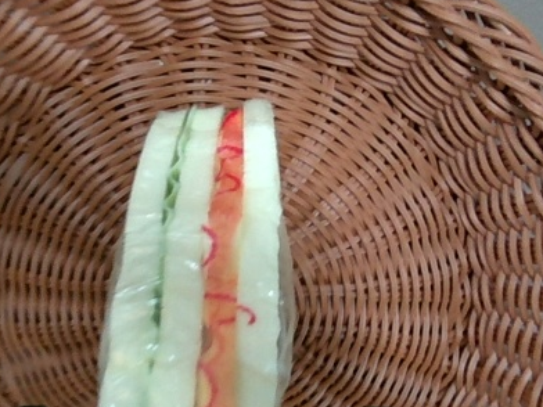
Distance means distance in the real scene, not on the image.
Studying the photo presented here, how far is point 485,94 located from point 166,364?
0.459 feet

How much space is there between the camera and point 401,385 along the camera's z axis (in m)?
0.239

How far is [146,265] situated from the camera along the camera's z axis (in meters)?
0.152

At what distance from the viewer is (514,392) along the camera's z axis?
0.214 meters

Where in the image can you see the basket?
(441, 180)

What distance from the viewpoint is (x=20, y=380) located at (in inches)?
9.13

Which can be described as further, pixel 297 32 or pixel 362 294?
pixel 362 294

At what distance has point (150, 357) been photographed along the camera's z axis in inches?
5.51

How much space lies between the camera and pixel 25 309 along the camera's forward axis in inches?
9.03

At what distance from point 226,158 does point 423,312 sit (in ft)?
0.398

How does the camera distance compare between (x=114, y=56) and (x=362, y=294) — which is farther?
(x=362, y=294)

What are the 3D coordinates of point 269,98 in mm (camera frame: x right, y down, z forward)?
(-1, -42, 223)

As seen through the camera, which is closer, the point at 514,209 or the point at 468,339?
the point at 514,209

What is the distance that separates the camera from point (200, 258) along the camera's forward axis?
5.98 inches

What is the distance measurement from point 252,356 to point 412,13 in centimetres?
12.3

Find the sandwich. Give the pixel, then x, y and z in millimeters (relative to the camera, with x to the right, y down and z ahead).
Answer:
[193, 349], at (-21, 39, 141)

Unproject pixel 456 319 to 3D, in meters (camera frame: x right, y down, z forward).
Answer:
(0.081, 0.051, 0.236)

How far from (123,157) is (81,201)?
27 millimetres

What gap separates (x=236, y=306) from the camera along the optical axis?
14.7 cm
